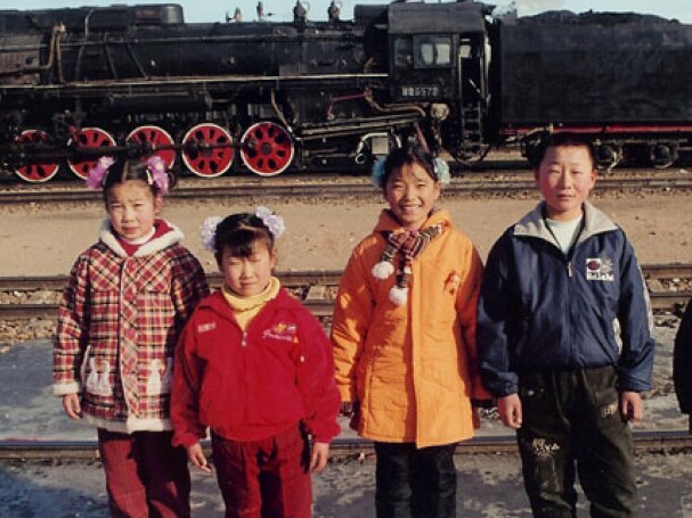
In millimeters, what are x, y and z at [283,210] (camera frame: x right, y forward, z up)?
(-823, 11773, 646)

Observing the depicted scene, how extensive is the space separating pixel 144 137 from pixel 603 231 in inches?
547

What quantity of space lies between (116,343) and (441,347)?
1140 mm

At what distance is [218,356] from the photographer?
2931 millimetres

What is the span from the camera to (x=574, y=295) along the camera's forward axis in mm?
2964

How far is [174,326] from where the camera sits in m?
3.20

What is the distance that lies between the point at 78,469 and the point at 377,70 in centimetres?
1226

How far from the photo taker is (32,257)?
9588 millimetres

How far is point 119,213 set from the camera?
3.17 meters

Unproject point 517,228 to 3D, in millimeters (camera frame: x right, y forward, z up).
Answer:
(592, 3049, 107)

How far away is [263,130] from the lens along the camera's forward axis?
15.9m

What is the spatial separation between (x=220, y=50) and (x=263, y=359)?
45.8 feet

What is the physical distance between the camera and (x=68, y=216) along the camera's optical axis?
1180cm

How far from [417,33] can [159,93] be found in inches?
182

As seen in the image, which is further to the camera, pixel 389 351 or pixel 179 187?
pixel 179 187

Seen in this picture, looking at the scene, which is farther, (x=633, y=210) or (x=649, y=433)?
(x=633, y=210)

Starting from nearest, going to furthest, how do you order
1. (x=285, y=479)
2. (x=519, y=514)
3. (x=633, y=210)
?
(x=285, y=479) → (x=519, y=514) → (x=633, y=210)

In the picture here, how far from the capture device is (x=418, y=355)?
3.06 m

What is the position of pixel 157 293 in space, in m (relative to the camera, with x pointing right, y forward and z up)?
(-0.67, 3.18, -0.12)

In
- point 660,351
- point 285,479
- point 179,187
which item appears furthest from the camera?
point 179,187

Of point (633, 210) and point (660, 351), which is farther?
point (633, 210)

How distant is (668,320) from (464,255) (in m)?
4.31

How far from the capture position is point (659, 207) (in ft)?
37.6
